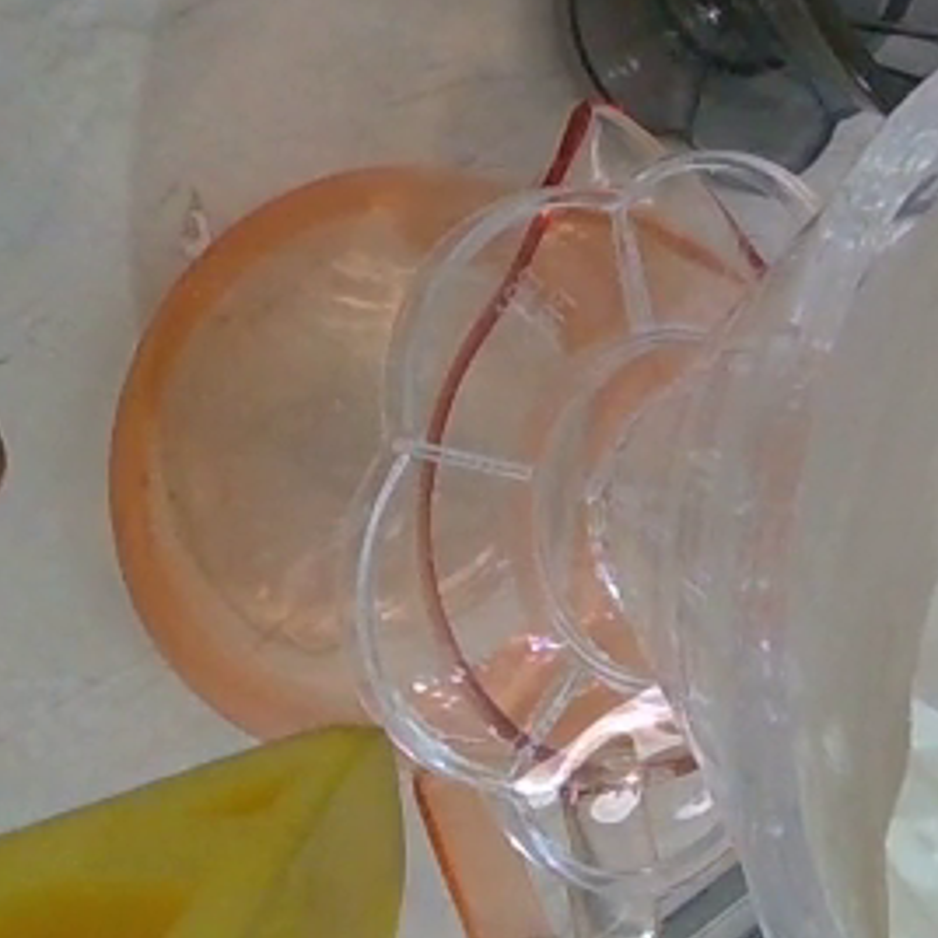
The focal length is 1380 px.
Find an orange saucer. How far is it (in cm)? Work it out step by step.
Location: (257, 463)
Endpoints: (202, 697), (356, 170)
Apparent size = √((356 − 202)² + (697 − 170)²) = 549 px
True size ≈ 9.4 cm
Distance = focal length × true size ÷ apparent size = 1380 × 9.4 ÷ 549 = 23.6 cm
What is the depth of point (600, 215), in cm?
17.9
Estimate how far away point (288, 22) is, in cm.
24.8
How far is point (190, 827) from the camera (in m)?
0.074
